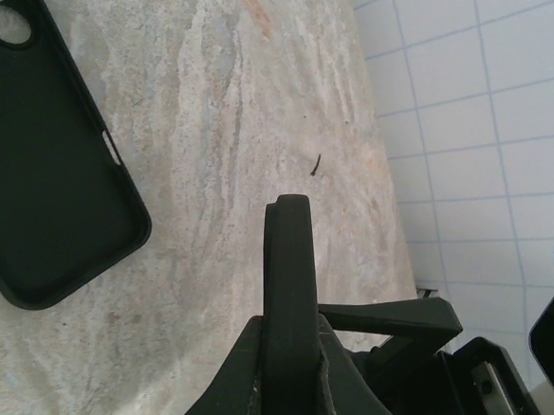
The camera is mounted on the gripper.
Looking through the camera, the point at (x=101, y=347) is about 0.189 meters away.
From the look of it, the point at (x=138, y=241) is 0.200 meters from the camera.
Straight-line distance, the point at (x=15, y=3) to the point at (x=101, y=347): 0.167 meters.
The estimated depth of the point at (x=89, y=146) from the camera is 0.188 meters.
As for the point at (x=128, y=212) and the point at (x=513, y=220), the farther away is the point at (x=513, y=220).
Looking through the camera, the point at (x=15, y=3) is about 0.167 meters away.
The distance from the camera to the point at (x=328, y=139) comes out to 0.365 meters.
